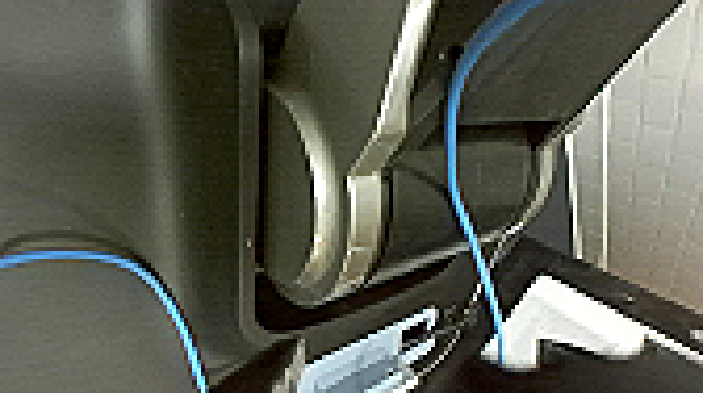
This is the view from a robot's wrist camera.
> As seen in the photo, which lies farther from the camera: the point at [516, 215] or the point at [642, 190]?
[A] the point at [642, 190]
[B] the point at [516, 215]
A
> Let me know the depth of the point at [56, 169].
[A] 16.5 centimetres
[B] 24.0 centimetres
A
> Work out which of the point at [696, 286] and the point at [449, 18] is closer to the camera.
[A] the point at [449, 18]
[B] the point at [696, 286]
A
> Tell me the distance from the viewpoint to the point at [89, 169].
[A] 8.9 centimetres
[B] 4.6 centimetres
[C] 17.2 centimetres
C
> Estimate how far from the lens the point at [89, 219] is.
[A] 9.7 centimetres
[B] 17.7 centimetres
B
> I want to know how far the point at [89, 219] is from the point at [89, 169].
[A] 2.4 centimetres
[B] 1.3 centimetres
A
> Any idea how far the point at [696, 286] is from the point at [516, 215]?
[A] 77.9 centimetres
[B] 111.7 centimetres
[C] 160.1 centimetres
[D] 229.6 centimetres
C
